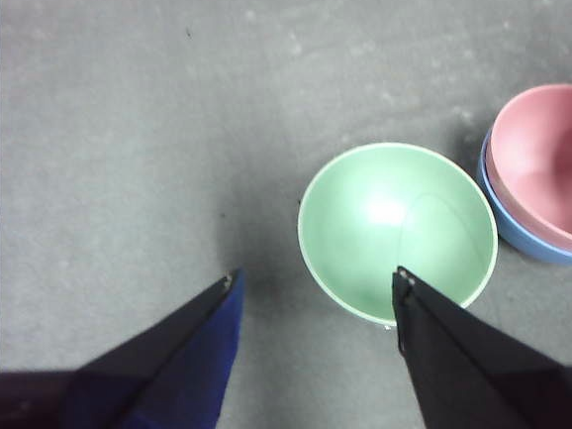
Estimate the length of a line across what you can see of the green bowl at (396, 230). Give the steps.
True size: about 14.5 cm
Opposite edges: (302, 258), (488, 205)
Size in pixels = sqrt((488 - 302)^2 + (258 - 205)^2) = 193 px
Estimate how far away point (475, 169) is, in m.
0.450
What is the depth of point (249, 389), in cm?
9.0
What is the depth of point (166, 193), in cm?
43.9
